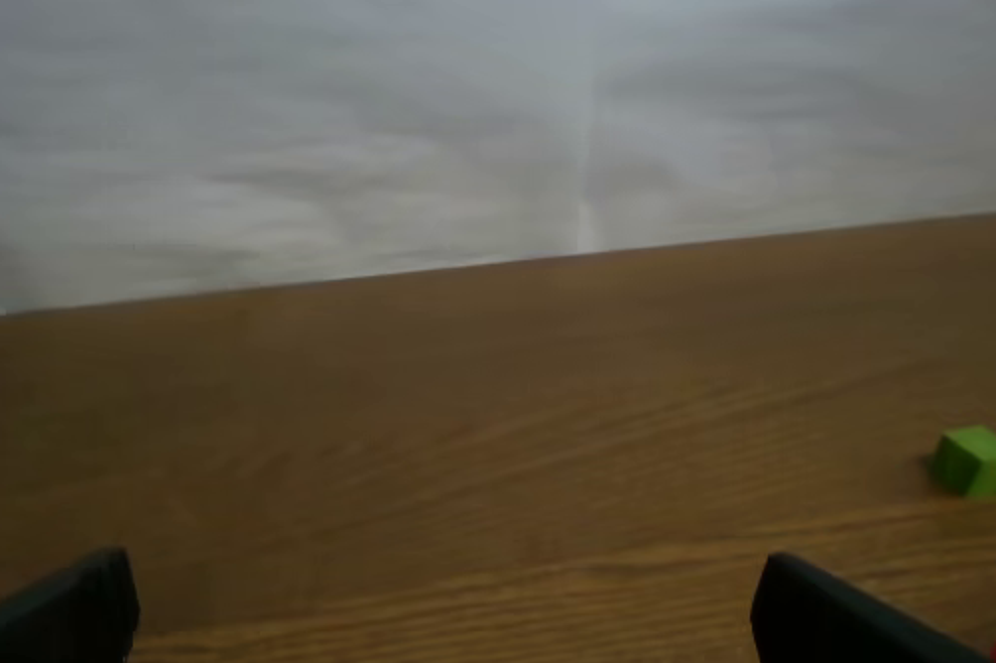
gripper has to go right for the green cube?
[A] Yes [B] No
[A]
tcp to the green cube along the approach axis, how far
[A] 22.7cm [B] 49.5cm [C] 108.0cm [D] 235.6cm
[A]
